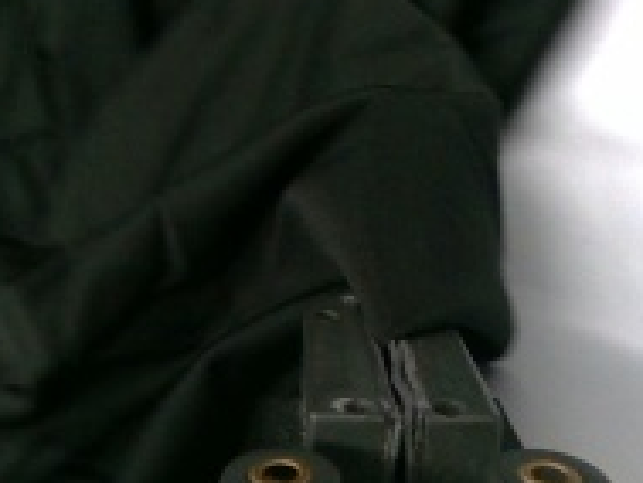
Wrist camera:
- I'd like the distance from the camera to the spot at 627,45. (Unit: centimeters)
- 16.4 cm
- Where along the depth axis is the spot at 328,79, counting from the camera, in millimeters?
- 156 mm
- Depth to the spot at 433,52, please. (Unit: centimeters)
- 15.4 cm
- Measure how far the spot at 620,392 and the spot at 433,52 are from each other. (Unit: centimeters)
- 7.5 cm
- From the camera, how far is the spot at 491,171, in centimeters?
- 13.3 cm
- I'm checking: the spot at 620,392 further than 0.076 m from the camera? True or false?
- true
